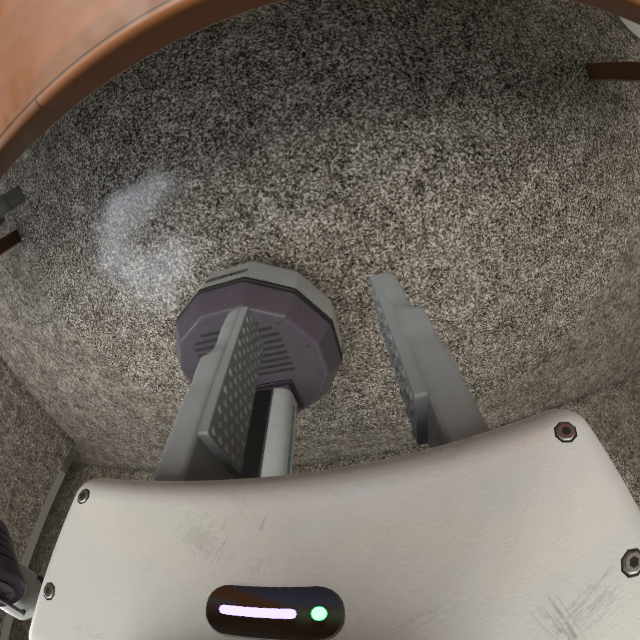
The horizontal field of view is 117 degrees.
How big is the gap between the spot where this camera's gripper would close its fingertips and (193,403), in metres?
0.08

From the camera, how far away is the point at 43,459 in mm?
1436

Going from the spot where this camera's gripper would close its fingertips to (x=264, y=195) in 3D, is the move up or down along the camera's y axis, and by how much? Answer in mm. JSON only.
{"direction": "up", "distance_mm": 359}

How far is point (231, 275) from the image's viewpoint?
2.869 feet

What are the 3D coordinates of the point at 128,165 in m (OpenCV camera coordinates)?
(-0.610, -0.492, 0.786)

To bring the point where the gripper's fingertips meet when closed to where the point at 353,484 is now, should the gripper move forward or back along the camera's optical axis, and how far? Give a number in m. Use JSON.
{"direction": "back", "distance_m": 0.104}

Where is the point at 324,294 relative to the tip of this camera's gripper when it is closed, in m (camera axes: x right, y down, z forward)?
(0.018, -0.078, 0.911)

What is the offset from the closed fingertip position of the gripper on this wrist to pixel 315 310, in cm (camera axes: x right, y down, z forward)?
(-1.0, -1.9, 73.8)

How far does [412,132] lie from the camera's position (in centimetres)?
75.1

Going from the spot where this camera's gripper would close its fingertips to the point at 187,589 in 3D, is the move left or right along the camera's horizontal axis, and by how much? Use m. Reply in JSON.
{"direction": "left", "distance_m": 0.016}

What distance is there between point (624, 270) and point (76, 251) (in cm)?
234.7

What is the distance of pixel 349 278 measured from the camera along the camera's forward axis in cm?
102.1

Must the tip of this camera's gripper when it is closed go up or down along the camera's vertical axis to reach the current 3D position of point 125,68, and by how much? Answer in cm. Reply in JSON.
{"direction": "up", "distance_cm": 17.1}

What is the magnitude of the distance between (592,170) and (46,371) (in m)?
2.80

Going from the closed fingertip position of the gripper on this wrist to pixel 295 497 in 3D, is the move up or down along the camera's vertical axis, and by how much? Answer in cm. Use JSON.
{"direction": "down", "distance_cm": 3.5}

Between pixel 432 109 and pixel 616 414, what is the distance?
6.290 feet

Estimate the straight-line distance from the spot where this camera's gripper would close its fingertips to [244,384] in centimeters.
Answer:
5.4

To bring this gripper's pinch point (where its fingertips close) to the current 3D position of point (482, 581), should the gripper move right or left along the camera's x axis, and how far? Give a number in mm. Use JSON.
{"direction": "right", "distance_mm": 22}

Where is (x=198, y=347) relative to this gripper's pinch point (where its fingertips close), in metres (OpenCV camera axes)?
(-0.353, 0.089, 0.724)

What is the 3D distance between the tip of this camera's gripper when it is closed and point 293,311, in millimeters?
687
